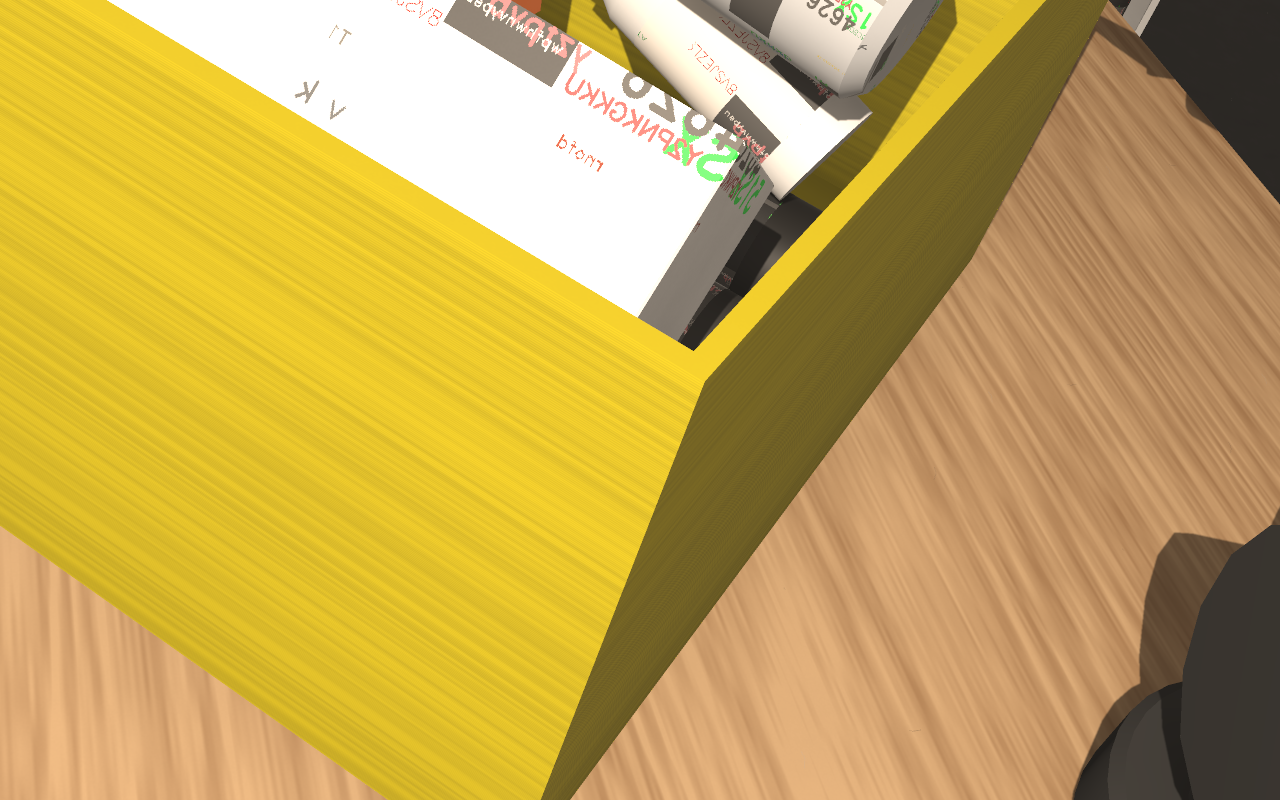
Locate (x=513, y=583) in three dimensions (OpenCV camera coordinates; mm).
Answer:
(-31, 45, 372)

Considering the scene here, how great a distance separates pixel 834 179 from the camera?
73.8cm

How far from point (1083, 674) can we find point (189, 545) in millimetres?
327

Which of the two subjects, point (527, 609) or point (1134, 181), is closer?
point (527, 609)

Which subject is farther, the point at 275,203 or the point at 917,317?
the point at 917,317

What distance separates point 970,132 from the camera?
463mm

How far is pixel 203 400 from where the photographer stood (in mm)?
398

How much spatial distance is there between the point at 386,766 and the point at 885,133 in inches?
15.56

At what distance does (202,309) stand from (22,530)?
0.530ft

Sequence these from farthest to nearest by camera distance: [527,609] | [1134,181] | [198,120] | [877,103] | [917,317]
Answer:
[1134,181] > [877,103] > [917,317] > [527,609] > [198,120]

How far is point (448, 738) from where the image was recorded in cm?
42.7

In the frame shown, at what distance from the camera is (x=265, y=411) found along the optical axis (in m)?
0.386

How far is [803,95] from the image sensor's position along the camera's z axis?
58.2cm

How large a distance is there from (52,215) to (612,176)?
0.489 ft

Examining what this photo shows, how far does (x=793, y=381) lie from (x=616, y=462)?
10.0 centimetres

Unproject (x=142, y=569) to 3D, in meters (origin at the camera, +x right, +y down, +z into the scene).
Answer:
(-0.152, 0.052, 0.465)

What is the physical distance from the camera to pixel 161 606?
472mm

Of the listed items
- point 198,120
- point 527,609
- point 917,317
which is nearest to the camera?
point 198,120

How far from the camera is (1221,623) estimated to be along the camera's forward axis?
46.9cm

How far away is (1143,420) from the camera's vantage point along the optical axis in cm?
67.9

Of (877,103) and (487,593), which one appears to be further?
(877,103)

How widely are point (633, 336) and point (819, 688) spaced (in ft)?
0.860

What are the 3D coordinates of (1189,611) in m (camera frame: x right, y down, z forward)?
(0.218, 0.084, 0.604)
